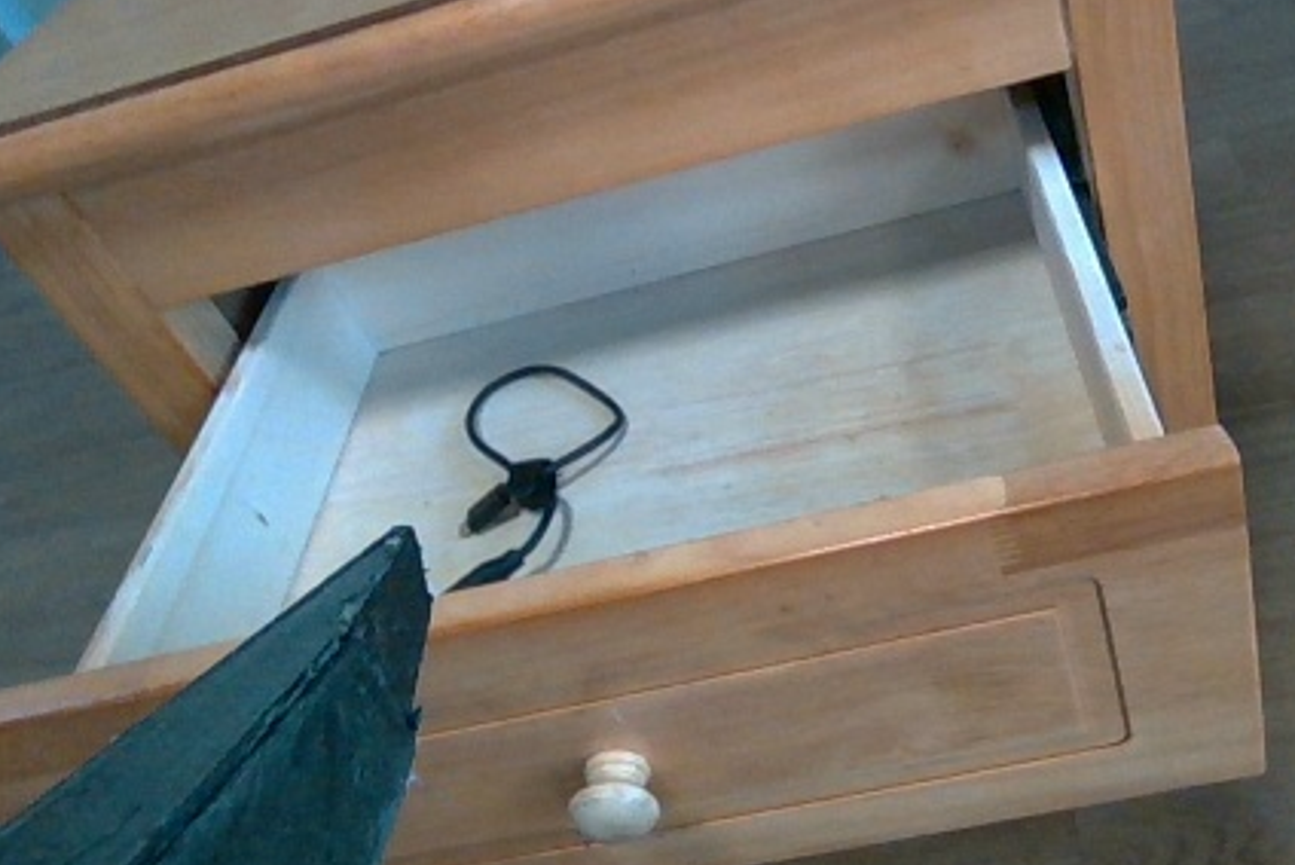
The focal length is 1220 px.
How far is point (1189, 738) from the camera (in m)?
0.353
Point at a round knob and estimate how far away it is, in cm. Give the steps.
Pixel: (612, 790)
Endpoints: (599, 752), (622, 837)
Span in pixels = sqrt((622 - 599)**2 + (837 - 752)**2) = 88 px
Real span ~ 2.3 cm
Distance from the camera = focal length * real span / span in pixels = 1220 * 2.3 / 88 = 31.9 cm
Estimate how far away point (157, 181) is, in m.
0.447
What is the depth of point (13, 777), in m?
0.346
